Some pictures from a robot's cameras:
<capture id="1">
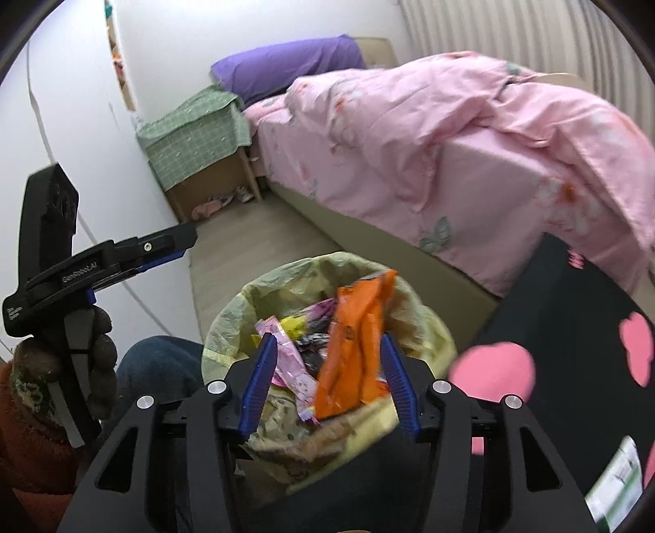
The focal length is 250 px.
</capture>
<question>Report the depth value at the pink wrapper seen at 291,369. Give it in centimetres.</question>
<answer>24.2 centimetres</answer>
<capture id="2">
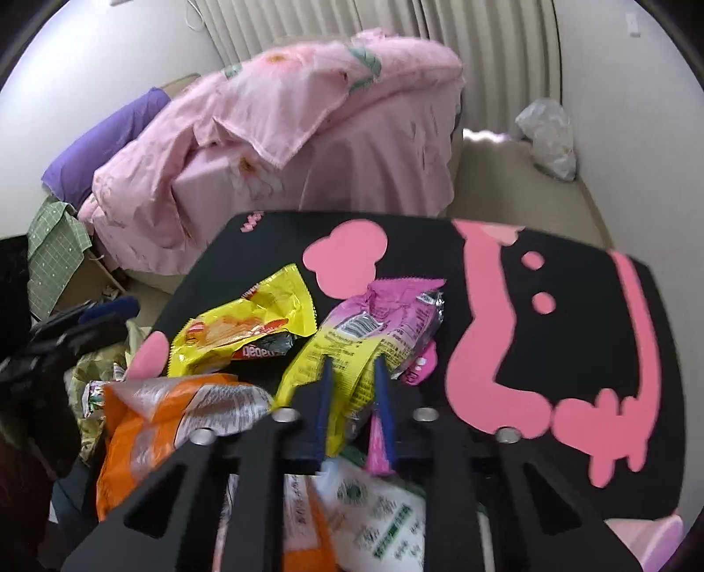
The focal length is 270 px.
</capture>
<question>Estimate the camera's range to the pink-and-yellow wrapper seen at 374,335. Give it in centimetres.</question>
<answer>13.7 centimetres</answer>
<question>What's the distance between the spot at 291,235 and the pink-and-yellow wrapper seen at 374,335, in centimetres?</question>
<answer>16.6 centimetres</answer>
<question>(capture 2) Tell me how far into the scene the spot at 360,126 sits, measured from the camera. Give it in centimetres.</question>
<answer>27.4 centimetres</answer>
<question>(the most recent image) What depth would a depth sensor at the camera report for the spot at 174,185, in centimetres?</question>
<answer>40.0 centimetres</answer>
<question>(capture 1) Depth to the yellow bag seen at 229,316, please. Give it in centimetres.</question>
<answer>25.5 centimetres</answer>
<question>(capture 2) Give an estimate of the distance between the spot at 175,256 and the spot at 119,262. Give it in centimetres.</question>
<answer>97.6 centimetres</answer>
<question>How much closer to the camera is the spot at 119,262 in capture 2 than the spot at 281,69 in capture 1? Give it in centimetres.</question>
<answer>17.1 centimetres</answer>
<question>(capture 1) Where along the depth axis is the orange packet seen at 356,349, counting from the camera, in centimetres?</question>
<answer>19.6 centimetres</answer>
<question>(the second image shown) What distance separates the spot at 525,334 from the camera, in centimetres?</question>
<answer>16.2 centimetres</answer>
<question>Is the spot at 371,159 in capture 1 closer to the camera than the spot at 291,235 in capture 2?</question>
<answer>no</answer>
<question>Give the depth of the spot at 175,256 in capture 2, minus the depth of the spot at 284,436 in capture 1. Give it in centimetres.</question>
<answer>46.5 centimetres</answer>
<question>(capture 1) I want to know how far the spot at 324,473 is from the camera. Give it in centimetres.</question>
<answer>12.7 centimetres</answer>
